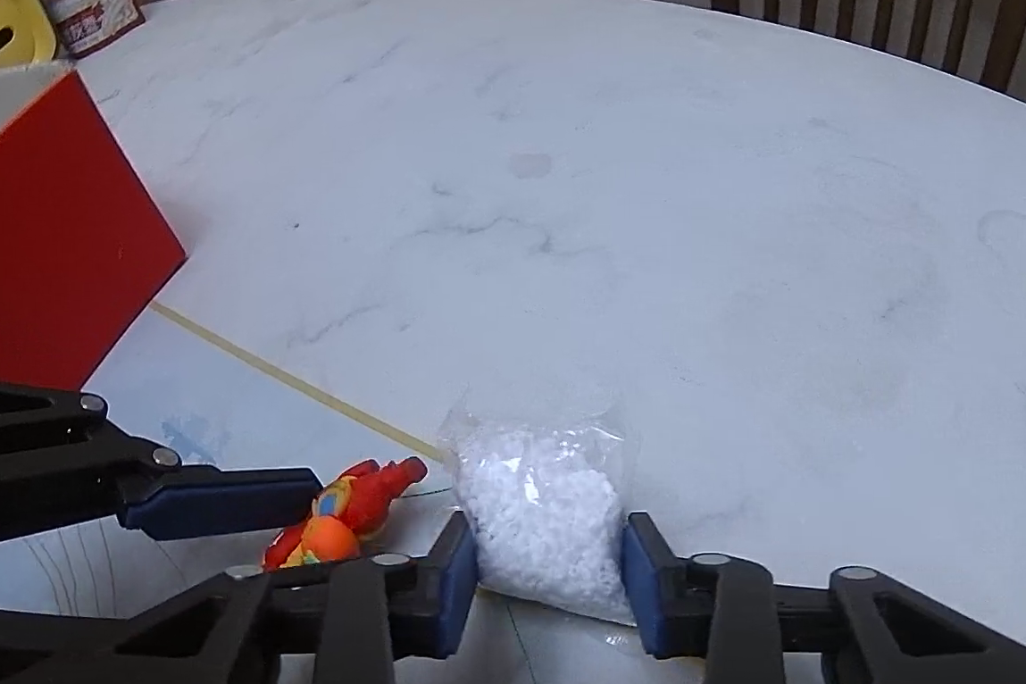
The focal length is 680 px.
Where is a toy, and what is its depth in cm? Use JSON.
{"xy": [350, 508], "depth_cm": 15.9}
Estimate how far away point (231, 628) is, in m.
0.070
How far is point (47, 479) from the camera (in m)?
0.117
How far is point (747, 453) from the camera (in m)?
0.190
